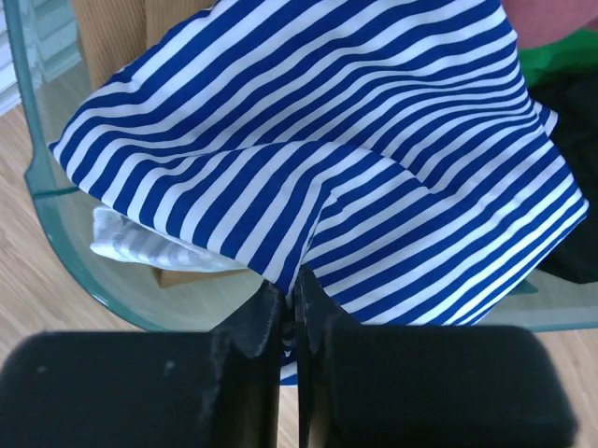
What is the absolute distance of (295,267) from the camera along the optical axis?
12.9 centimetres

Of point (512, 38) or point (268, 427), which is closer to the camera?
point (268, 427)

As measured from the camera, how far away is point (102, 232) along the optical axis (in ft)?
0.496

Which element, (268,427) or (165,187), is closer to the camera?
(268,427)

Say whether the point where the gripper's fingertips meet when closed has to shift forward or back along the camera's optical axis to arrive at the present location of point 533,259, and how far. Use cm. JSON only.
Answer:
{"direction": "forward", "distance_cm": 2.6}

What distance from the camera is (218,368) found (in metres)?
0.035

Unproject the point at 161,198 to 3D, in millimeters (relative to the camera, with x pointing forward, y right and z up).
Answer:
(127, -48, 10)

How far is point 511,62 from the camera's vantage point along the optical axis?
0.474ft

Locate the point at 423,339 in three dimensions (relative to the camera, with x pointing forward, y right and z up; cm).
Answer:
(3.4, 1.2, -1.1)

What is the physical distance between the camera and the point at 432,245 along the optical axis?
0.155m

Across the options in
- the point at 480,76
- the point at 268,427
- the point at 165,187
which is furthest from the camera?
the point at 480,76

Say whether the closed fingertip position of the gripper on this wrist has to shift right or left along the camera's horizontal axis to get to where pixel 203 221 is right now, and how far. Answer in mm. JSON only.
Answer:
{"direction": "left", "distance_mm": 30}

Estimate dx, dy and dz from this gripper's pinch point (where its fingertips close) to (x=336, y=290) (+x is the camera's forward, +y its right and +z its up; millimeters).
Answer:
(1, 18, -8)

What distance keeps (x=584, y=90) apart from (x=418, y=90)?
96 millimetres

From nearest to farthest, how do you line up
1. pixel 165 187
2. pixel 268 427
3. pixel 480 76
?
pixel 268 427 → pixel 165 187 → pixel 480 76

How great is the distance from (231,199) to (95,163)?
0.160 feet

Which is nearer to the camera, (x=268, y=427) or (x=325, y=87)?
(x=268, y=427)

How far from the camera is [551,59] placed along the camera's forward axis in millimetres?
177

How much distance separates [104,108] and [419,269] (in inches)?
5.37

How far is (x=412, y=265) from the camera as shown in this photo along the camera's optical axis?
15.3 centimetres

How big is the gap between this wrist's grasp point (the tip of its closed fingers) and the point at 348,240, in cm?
2.7

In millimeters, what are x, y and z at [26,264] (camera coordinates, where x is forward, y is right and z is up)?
(243, -183, -26)

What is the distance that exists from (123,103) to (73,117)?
0.018 metres

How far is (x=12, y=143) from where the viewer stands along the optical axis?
22.3 centimetres

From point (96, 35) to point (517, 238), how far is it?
0.197m

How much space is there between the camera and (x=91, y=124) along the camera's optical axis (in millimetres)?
128

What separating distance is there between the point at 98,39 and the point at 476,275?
0.184m
